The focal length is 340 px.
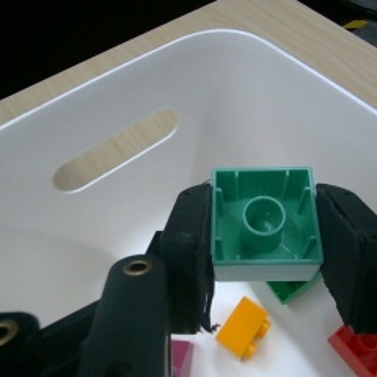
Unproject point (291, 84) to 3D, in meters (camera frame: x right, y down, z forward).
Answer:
(0.054, -0.055, 0.173)

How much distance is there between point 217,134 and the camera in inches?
9.59

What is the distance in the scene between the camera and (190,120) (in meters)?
0.229

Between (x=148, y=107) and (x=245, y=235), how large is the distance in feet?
0.422

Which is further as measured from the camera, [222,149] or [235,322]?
[222,149]

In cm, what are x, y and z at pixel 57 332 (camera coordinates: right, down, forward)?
(-2.4, 2.6, 6.6)

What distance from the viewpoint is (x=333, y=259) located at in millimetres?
82

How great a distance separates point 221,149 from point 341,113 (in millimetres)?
113

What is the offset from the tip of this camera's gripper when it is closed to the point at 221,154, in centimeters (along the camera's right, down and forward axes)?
(0.2, -3.2, 15.0)

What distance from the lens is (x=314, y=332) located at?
0.224m

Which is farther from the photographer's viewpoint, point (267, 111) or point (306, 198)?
point (267, 111)

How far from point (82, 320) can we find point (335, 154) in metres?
0.152

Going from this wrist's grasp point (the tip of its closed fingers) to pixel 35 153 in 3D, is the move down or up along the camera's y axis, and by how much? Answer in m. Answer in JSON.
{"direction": "up", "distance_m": 0.024}

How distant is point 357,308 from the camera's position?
0.072 m

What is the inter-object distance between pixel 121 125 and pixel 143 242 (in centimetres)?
11.3

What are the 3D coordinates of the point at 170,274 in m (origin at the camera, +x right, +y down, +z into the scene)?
(-0.004, 0.018, 0.075)

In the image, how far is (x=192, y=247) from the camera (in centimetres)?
7.3

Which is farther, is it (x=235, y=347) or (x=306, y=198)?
(x=235, y=347)

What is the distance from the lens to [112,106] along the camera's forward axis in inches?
7.47

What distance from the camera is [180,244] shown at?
0.239ft

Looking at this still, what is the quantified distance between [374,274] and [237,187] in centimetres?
5.1

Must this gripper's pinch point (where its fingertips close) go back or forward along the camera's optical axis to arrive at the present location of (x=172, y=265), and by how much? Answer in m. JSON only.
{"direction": "back", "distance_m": 0.036}

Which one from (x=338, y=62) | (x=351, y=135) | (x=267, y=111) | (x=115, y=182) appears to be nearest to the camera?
(x=351, y=135)

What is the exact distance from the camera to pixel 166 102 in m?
0.208

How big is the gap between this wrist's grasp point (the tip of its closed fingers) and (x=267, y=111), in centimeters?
10.9

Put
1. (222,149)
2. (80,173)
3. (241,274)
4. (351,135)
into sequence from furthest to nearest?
(80,173)
(222,149)
(351,135)
(241,274)

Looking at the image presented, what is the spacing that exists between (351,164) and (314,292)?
0.370 ft
